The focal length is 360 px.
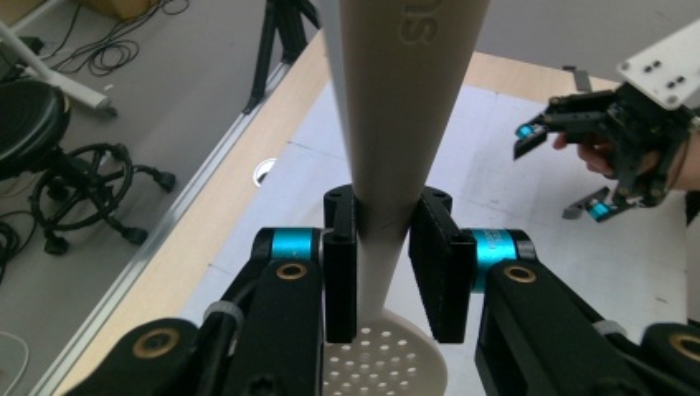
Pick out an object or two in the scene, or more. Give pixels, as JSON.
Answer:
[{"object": "bowl", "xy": [380, 363]}]

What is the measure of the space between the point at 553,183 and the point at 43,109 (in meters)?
1.155

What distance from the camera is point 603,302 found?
0.376m

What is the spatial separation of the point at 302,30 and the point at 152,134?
737 mm

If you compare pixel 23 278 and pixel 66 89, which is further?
pixel 66 89

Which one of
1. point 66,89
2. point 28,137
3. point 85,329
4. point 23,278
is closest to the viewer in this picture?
point 28,137

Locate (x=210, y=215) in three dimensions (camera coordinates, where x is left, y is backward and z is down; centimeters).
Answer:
(18.5, -47.9, 2.5)

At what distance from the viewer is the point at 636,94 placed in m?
0.309

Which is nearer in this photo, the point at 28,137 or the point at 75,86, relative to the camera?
the point at 28,137

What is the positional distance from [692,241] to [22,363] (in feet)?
5.110

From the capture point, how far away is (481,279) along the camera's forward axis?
7.2 centimetres

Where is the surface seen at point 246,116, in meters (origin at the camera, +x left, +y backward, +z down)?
(0.406, -1.430, -0.323)

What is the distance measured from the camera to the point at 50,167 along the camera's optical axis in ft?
3.329

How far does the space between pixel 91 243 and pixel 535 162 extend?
54.21 inches

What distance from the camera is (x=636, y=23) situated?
54.19 inches

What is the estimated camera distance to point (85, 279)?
1.159 metres

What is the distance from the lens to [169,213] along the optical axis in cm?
124.6

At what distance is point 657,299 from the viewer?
1.222 ft
